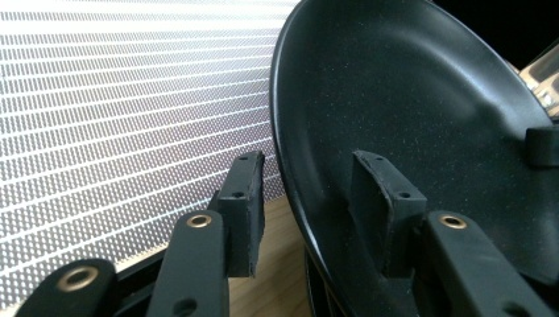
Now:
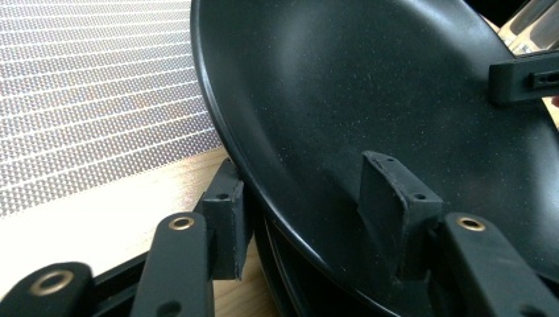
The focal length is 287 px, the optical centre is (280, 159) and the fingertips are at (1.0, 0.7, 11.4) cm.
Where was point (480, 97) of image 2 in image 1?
[516, 157]
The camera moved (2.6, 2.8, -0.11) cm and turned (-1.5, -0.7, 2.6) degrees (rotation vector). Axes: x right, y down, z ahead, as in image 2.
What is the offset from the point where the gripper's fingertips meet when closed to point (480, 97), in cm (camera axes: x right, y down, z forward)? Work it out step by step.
Match in image 1: (516, 157)
Lens distortion: small
Without the rotation = (516, 157) rotated by (1.5, 0.7, -2.6) degrees = (522, 139)
Disparity in x = 522 − 480 = 42 px
Pixels from centre = 522 − 280 = 242 px
Depth = (focal length × move right − pixels from centre × move ahead) ÷ disparity = (287 × 2.6 − 242 × (-0.11)) ÷ 42 = (746.2 − (-26.62)) ÷ 42 = 772.82 ÷ 42 = 18.4 cm
Right of the camera = (x − centre x) × depth ÷ focal length = (480 − 280) × 18.4 ÷ 287 = 12.8 cm
Down from the camera = (y − centre y) × depth ÷ focal length = (97 − 159) × 18.4 ÷ 287 = -4.0 cm
Offset = (right, down, depth) − fingertips = (12.8, -4.0, 18.4) − (1.0, 0.7, 11.4) = (11.8, -4.7, 7.0) cm
Between the fingers? no
